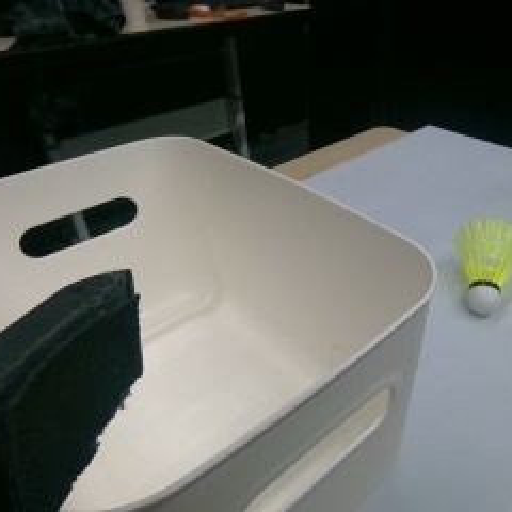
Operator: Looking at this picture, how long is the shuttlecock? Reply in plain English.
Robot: Maybe 7.5 cm.
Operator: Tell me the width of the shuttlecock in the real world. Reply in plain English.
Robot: Looks like 4.6 cm.
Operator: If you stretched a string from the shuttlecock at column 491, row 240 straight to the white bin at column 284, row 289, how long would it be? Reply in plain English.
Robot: Best guess: 19.8 cm.
